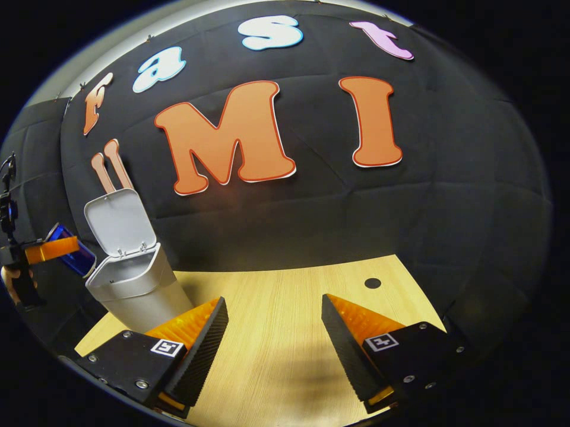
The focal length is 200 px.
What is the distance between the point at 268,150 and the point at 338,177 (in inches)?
7.45

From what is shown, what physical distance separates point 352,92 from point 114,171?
80.6cm

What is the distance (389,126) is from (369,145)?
89 mm

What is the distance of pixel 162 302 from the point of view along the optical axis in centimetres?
30.0

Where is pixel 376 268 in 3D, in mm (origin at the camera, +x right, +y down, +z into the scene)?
(298, 197, 538)

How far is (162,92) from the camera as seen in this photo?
0.355 metres

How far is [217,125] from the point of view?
39.8 centimetres

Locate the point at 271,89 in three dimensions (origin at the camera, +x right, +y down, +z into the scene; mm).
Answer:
(-24, -329, 356)

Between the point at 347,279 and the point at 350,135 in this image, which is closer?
the point at 350,135

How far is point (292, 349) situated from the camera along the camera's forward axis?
323mm

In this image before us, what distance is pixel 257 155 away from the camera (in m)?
0.435

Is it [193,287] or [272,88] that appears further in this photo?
[193,287]

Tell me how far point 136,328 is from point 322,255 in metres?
0.588

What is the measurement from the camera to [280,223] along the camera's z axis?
1.735ft

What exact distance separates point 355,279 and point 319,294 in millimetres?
124

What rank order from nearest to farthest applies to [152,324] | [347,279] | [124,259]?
[152,324]
[124,259]
[347,279]

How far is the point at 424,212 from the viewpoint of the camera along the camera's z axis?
0.494 m

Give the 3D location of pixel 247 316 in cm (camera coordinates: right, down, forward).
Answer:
(-9.5, 31.7, 43.8)

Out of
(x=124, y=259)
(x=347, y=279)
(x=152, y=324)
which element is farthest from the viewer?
(x=347, y=279)

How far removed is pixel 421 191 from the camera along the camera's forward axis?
0.465m

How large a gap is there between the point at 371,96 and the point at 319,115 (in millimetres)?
157

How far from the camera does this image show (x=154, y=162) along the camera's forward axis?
0.451m

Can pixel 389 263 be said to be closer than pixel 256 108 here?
No
